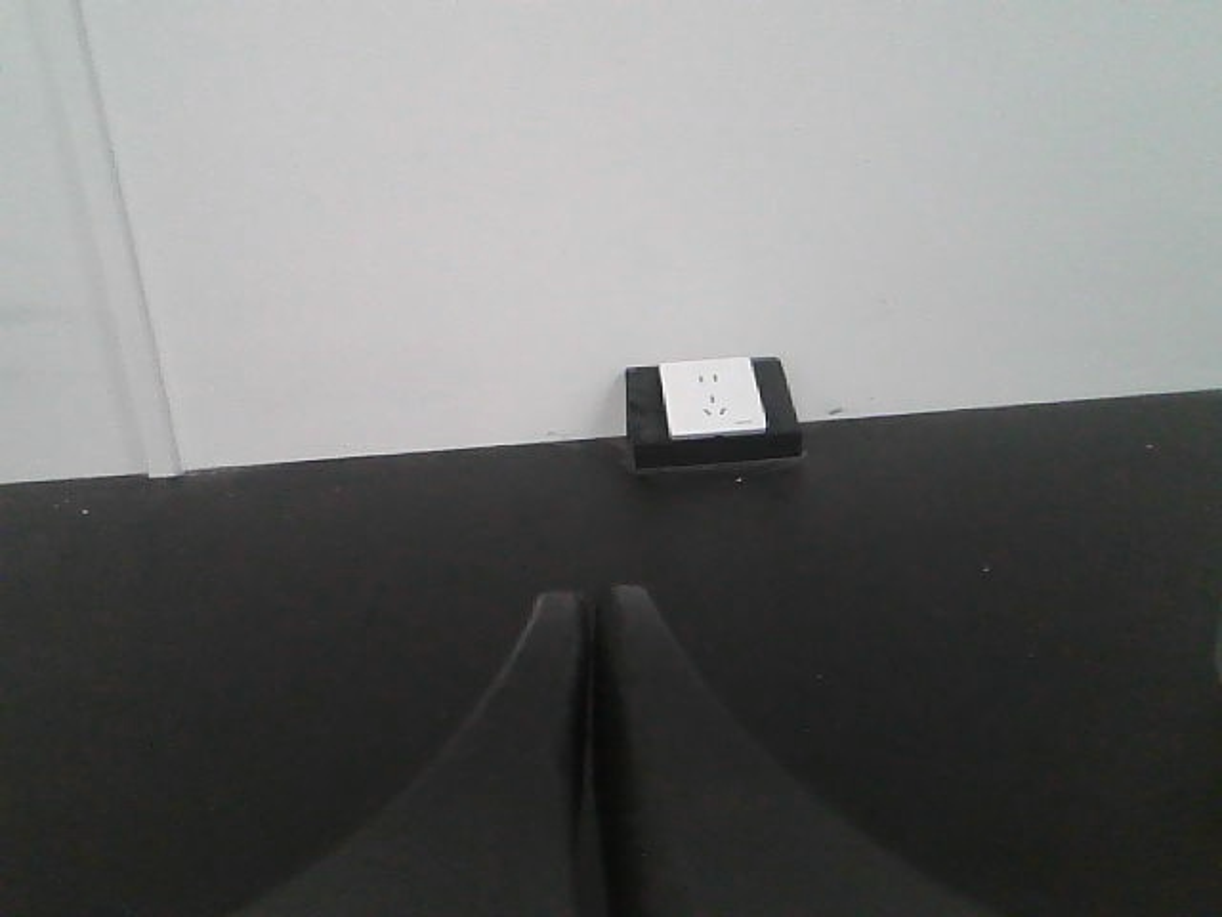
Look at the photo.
- Can you estimate how wide the wall socket located at (711, 396) actually is? A rough figure will do.
- 83 millimeters
- What is the depth value of the wall socket located at (711, 396)? A rough figure will do.
- 841 millimeters
